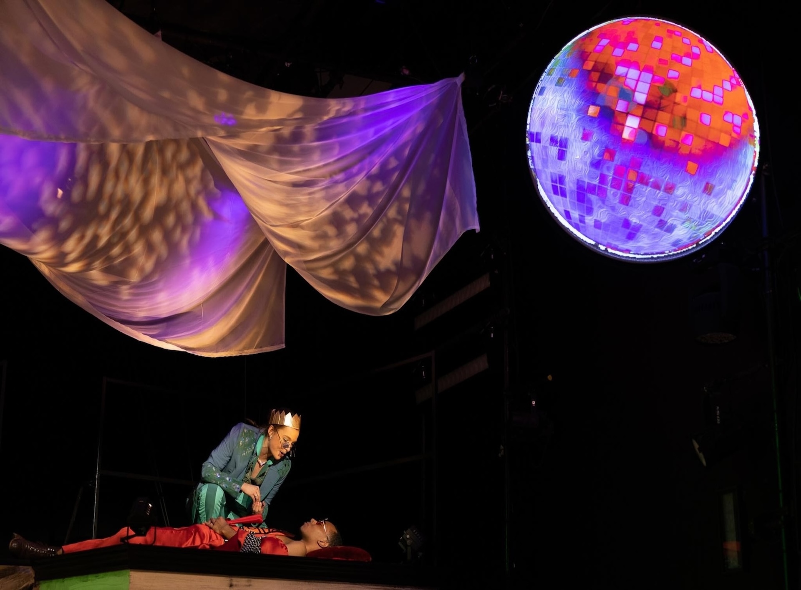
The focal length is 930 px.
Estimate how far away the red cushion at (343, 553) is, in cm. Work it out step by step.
Edge pixels: (306, 553), (372, 558)
True span ~ 29.0 cm
Span in pixels = sqrt((372 - 306)**2 + (558 - 553)**2) = 66 px
Depth = focal length * true span / span in pixels = 930 * 29.0 / 66 = 408.6 cm
